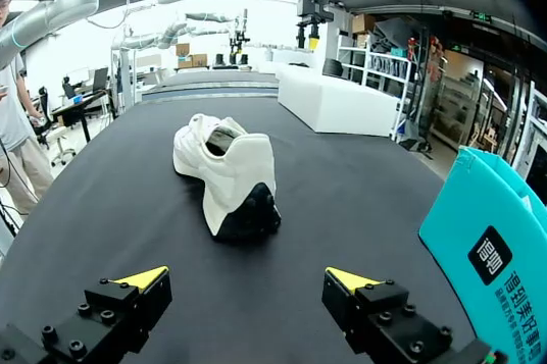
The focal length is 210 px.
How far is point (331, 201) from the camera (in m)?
0.32
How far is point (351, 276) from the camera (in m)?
0.09
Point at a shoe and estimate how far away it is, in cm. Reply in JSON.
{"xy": [243, 202], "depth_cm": 21.8}
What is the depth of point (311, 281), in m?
0.21
